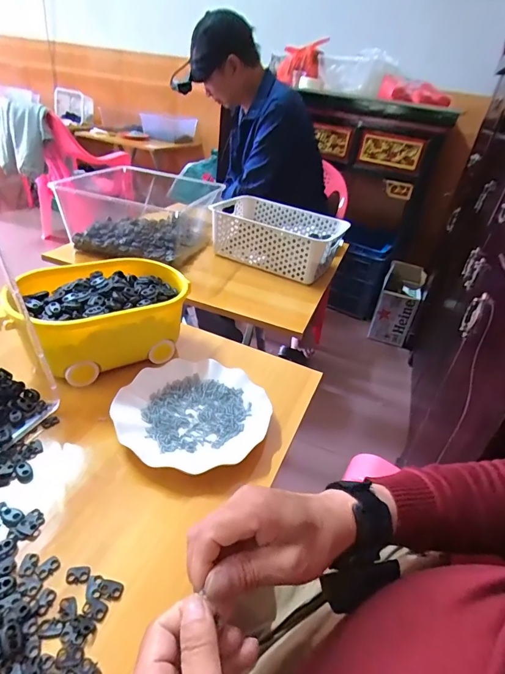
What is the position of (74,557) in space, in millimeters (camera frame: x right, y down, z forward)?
(-157, 194, 333)

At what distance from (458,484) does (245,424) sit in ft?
0.767

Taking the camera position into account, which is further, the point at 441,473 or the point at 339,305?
the point at 339,305

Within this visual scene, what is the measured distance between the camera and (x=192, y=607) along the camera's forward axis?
24.6cm

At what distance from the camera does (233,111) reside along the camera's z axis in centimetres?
124.2

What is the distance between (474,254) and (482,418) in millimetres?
580

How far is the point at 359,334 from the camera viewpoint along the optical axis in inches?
66.38

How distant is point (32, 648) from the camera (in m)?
0.275

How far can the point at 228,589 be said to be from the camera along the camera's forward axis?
10.09 inches

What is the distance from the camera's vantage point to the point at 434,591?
0.899ft

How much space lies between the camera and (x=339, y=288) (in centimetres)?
177.9

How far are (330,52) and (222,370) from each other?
6.188 ft

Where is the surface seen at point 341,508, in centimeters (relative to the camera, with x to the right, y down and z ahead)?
(7.2, 13.8, 30.6)

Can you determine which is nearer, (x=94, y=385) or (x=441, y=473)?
(x=441, y=473)

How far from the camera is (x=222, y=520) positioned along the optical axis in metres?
0.268

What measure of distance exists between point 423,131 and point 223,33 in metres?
0.888

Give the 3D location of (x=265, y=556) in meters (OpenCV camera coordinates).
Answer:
(0.009, 0.155, 0.268)

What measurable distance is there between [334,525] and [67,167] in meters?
2.013

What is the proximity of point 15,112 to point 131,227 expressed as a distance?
1.267m

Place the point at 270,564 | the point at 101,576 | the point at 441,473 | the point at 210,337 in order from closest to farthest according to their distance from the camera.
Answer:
the point at 270,564
the point at 101,576
the point at 441,473
the point at 210,337

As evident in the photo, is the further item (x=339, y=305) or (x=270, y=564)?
(x=339, y=305)

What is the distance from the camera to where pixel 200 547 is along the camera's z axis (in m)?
0.265

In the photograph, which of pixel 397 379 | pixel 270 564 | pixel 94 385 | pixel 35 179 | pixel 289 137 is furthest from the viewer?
pixel 35 179
